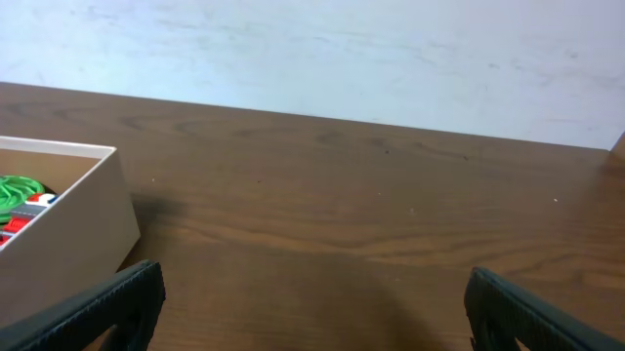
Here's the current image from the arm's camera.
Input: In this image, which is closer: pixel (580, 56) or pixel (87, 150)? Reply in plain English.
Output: Pixel (87, 150), by the look of it.
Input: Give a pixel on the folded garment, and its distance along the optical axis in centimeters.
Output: I can't spot any folded garment.
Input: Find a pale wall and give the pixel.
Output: (322, 49)
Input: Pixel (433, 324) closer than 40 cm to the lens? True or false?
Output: true
